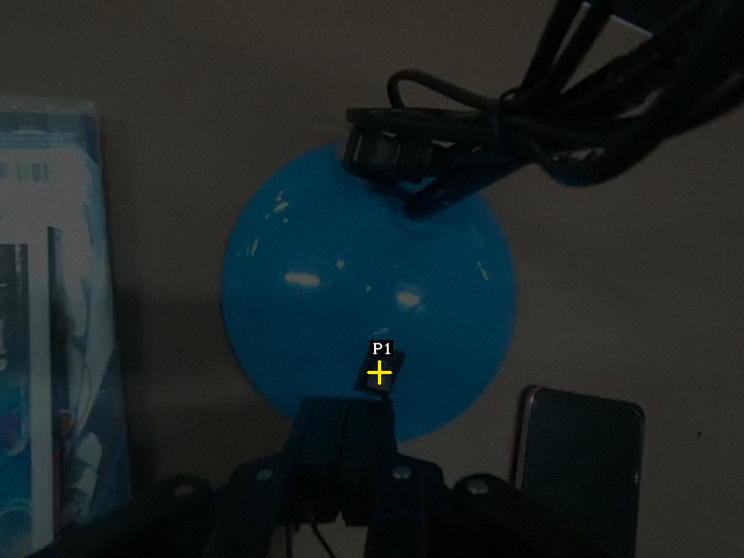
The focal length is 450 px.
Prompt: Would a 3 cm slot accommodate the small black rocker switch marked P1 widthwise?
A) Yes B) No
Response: A

